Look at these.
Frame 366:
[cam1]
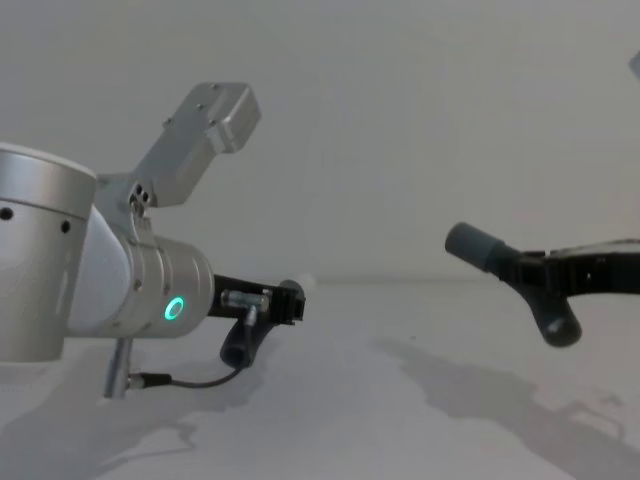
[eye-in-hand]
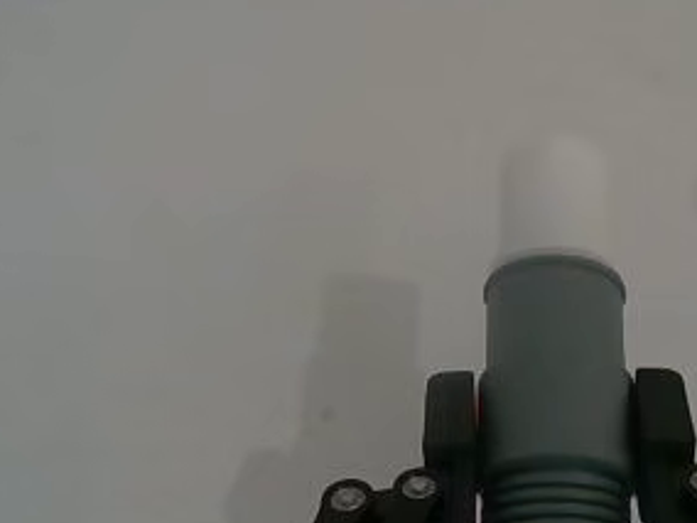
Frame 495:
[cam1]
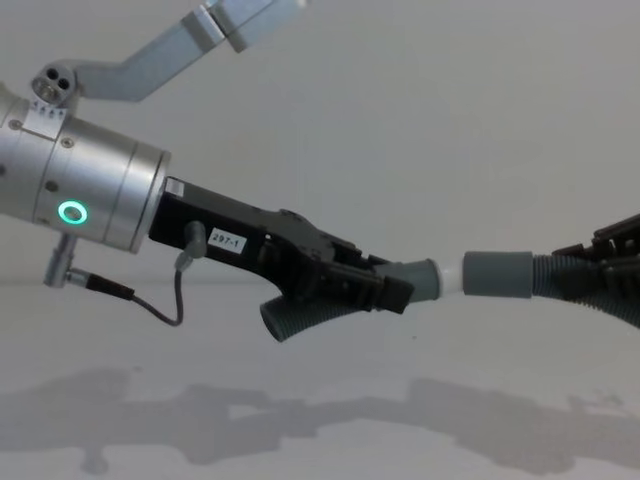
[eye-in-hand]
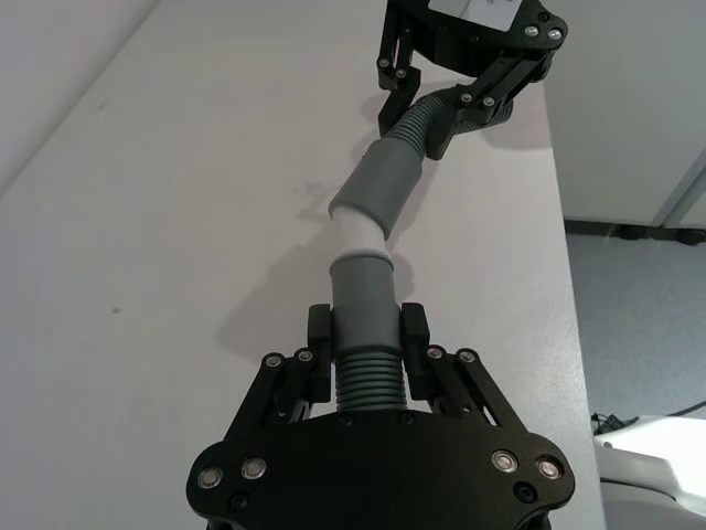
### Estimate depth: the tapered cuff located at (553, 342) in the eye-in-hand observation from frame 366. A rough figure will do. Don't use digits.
Sixteen centimetres.

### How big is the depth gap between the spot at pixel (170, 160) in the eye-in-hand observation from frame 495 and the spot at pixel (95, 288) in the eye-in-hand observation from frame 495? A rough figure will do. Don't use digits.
Thirteen centimetres.

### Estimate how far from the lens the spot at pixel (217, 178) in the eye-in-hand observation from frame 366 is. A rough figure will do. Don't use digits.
Thirty-one centimetres.

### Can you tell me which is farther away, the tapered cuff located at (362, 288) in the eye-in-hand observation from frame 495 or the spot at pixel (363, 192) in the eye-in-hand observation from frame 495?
The spot at pixel (363, 192) in the eye-in-hand observation from frame 495.

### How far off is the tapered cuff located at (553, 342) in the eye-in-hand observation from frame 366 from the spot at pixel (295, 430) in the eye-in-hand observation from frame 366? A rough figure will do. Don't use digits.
Ten centimetres.

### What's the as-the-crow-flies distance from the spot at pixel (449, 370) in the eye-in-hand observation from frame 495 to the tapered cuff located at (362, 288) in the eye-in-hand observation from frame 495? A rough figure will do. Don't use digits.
Four centimetres.

